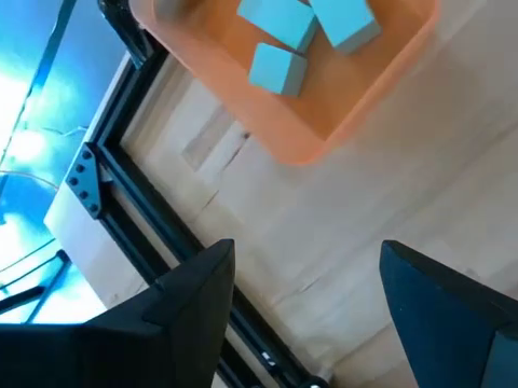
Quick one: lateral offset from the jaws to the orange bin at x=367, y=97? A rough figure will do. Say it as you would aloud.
Right by four centimetres.
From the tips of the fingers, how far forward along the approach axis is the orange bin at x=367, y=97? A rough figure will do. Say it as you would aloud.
Ten centimetres.
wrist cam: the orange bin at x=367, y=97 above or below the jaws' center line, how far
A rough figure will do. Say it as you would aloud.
Up by four centimetres.
